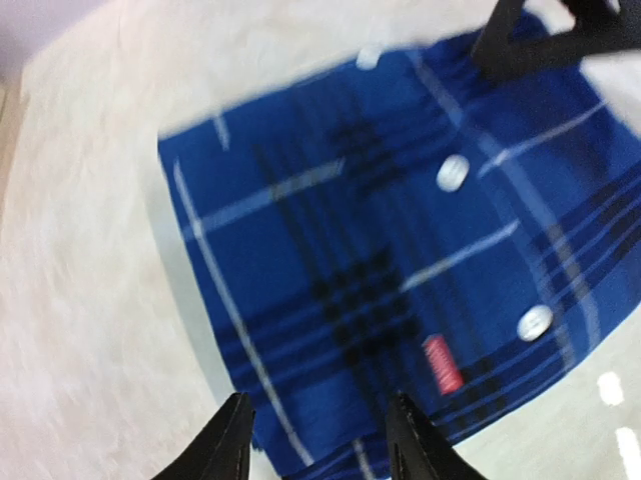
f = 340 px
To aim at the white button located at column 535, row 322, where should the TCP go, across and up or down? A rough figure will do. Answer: I'd say 9 cm to the right and 0 cm up.
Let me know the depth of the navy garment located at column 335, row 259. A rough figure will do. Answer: About 14 cm.
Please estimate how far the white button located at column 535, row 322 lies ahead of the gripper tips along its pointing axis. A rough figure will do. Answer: 3 cm or so.
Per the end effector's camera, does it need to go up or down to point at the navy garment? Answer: Shift up, then it points at the navy garment.
